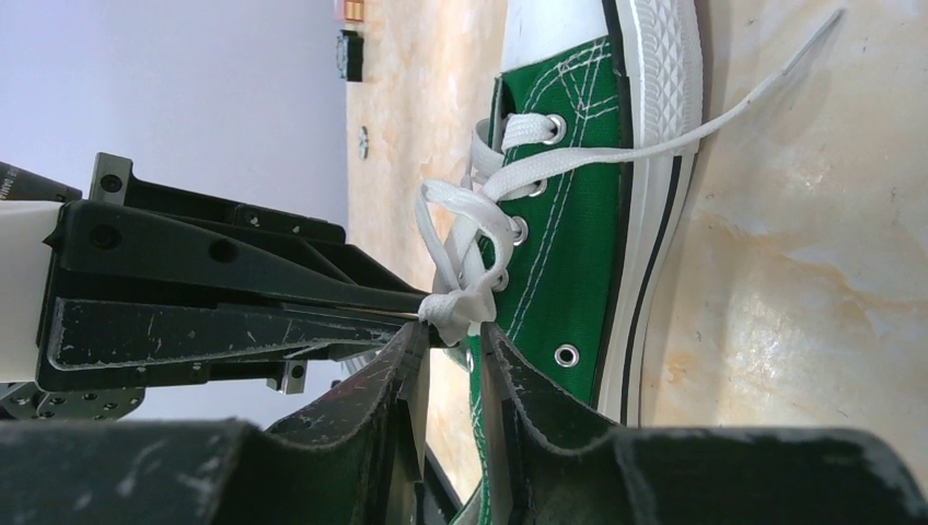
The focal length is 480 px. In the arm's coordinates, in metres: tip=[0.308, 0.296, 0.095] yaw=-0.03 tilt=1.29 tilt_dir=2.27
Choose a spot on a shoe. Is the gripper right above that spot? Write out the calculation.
Shoe: pixel (549, 256)
Where the gripper would land: (543, 322)
Error right in the image ≈ 0.005 m
Error up in the image ≈ 0.023 m
Image right, in the arm's axes = (cos(yaw), sin(yaw)) = (cos(-0.03), sin(-0.03)) = (1.000, -0.030)
Image up, in the arm's axes = (-sin(yaw), cos(yaw)) = (0.030, 1.000)
Move = error right · image right + error up · image up = 0.005 · (1.000, -0.030) + 0.023 · (0.030, 1.000) = (0.006, 0.023) m
New position = tip + move = (0.308, 0.296) + (0.006, 0.023) = (0.314, 0.319) m
Distance to move = √(0.006² + 0.023²) = 0.024 m
Lined up (within 0.02 m)? 0.024 ≥ 0.02, so no
